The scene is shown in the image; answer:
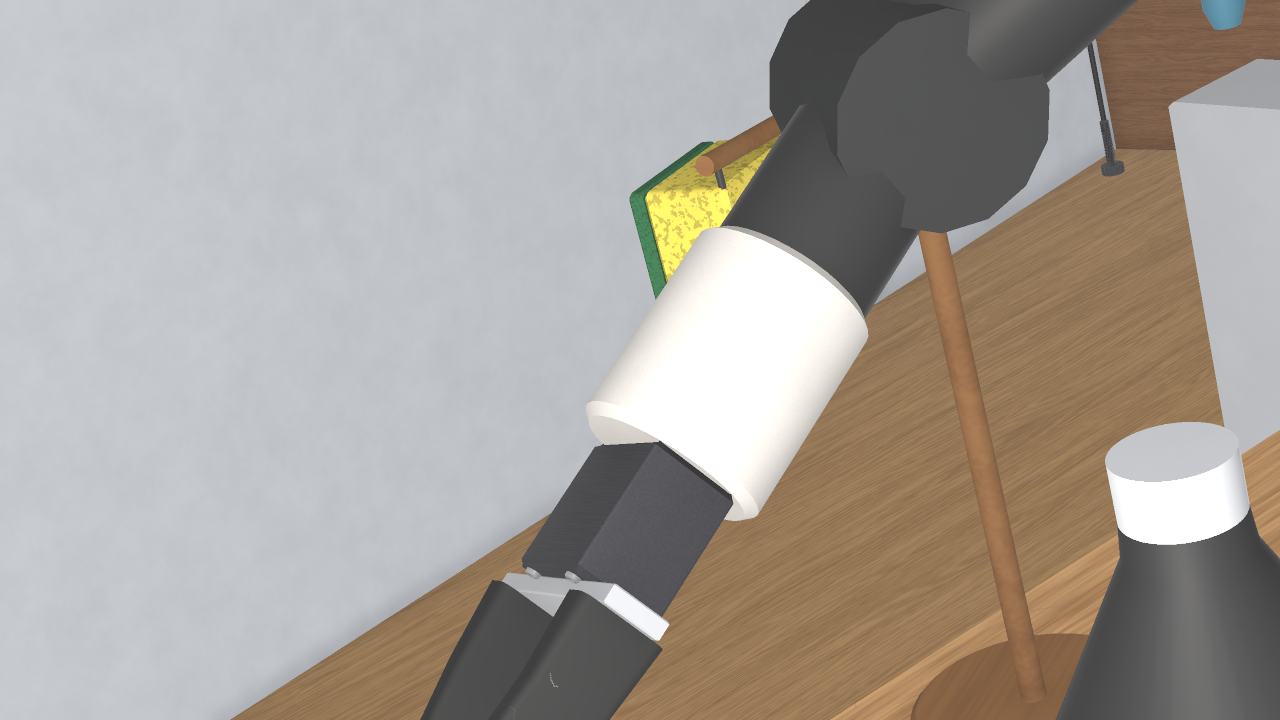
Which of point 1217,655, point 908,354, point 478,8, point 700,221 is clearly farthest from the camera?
point 908,354

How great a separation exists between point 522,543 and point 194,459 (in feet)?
2.02

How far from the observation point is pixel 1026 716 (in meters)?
0.97

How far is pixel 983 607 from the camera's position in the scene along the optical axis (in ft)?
9.75

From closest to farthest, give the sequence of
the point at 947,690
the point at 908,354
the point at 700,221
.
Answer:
the point at 700,221
the point at 947,690
the point at 908,354

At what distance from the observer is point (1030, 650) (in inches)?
38.18

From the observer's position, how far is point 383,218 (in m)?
3.34

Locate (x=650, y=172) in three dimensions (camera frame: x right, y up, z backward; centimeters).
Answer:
(1.8, 31.6, -371.1)

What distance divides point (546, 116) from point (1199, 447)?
3.08m

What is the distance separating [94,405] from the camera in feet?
9.95

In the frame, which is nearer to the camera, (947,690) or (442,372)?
(947,690)

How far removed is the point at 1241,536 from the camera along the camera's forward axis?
496 mm

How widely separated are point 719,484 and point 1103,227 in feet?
12.13

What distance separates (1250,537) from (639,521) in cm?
18.0

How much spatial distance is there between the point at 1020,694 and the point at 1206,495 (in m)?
0.51

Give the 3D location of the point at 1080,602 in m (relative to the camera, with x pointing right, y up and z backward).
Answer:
(0.216, -0.119, -1.078)

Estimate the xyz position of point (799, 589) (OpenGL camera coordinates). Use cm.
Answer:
(22.9, -32.9, -315.4)

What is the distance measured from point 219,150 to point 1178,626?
2756mm

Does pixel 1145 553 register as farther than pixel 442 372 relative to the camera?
No

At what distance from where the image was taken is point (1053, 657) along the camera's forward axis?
3.312 feet

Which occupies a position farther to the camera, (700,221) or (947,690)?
(947,690)

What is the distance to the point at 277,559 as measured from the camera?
10.702 feet

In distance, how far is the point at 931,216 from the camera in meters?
0.65
